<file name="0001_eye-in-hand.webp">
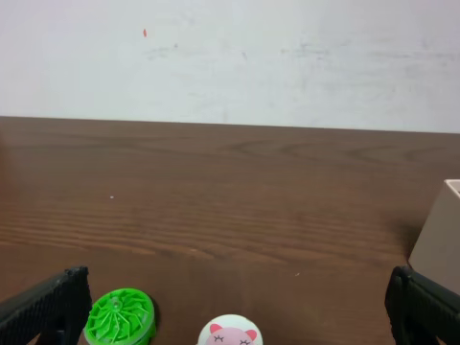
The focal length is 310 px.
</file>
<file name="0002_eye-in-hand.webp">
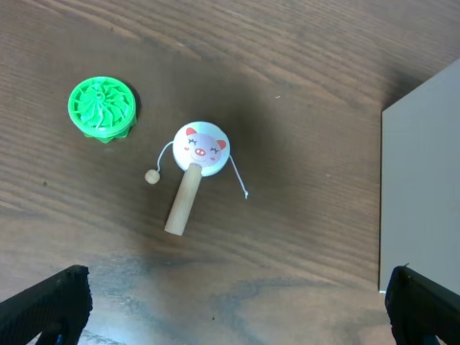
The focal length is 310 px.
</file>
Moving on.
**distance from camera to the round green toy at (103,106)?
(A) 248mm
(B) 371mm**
A

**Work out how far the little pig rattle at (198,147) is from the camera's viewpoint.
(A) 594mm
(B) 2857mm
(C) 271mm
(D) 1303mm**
C

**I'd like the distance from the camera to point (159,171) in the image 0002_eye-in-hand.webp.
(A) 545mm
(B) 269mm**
B

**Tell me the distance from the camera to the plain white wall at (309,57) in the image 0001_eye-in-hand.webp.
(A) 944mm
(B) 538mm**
B

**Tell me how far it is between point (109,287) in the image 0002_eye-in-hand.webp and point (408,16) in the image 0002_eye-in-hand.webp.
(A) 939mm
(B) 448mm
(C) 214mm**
B

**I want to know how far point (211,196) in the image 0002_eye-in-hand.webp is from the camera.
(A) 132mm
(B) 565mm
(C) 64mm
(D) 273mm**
D

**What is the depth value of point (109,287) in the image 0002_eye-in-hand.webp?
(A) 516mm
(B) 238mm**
B

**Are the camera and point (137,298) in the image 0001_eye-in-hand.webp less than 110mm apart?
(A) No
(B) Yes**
A

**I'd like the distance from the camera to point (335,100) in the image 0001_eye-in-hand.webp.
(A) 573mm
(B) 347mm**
A

